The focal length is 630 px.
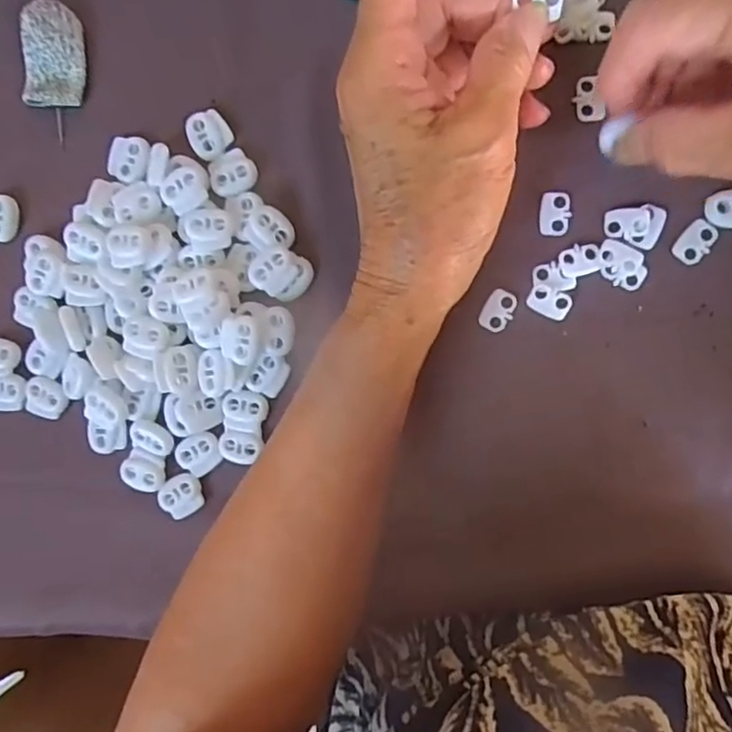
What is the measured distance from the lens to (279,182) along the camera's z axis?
29.6 centimetres

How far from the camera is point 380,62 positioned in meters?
0.211

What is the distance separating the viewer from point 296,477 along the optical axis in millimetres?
247

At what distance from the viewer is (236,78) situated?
11.76 inches

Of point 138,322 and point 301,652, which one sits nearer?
point 301,652

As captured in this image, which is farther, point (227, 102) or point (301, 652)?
point (227, 102)

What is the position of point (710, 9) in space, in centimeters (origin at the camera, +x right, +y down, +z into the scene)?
(10.8, -11.1, 19.5)

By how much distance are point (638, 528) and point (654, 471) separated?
0.032 metres

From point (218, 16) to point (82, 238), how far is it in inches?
4.80

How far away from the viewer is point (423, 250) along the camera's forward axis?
0.723ft

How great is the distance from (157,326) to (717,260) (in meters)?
0.250

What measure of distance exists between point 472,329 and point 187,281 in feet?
0.428

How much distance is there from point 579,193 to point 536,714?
0.683 ft

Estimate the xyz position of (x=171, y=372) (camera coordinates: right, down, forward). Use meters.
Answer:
(-0.090, 0.003, 0.294)

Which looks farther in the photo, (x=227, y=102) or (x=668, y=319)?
(x=227, y=102)

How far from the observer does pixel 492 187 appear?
0.218 metres

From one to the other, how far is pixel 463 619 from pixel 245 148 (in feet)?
0.843

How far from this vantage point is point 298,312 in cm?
29.9

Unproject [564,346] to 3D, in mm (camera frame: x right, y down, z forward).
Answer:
(89, -9, 280)

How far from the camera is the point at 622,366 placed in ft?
0.906

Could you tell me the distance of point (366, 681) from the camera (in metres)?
0.340
